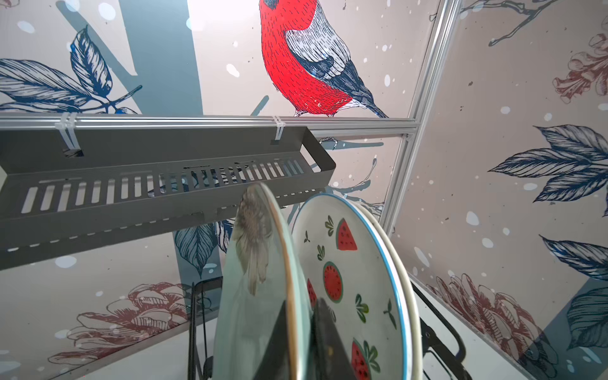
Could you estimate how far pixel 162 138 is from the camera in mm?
302

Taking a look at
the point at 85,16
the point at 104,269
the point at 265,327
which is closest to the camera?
the point at 265,327

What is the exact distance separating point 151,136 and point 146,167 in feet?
0.157

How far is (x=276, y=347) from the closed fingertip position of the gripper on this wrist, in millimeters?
29

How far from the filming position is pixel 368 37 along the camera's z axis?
48.0cm

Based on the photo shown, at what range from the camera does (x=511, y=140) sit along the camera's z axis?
466mm

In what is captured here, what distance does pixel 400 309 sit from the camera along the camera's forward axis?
149mm

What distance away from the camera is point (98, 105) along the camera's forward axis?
0.303m

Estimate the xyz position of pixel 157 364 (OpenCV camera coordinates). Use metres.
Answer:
(-0.278, 0.322, 0.410)

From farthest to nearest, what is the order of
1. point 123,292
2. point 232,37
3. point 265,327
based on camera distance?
point 123,292, point 232,37, point 265,327

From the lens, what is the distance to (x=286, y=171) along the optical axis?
39.8 cm

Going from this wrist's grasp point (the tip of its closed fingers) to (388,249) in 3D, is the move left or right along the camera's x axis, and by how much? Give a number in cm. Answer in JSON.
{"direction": "right", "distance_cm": 6.8}

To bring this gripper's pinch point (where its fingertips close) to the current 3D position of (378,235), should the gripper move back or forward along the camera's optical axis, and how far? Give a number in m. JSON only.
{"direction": "forward", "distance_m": 0.080}

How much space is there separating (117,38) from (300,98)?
300mm

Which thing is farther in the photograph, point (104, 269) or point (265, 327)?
point (104, 269)

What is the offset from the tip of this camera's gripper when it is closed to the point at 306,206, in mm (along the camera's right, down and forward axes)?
(6, -26, 182)

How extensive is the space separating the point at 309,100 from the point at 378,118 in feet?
0.741

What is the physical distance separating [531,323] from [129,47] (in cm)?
91.9

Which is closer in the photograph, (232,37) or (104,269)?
(232,37)

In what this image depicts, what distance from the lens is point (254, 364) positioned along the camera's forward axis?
135 millimetres

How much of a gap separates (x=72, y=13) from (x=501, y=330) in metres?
0.993

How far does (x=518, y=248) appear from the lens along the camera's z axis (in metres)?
0.481

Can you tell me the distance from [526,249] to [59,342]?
3.095 feet

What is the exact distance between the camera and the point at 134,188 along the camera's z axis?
0.285m

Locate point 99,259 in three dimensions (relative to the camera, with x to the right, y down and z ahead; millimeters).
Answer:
(-357, 121, 374)

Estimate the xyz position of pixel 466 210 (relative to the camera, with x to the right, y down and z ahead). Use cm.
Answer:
(43.2, 6.1, 56.2)

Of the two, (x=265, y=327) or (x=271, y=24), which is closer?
(x=265, y=327)
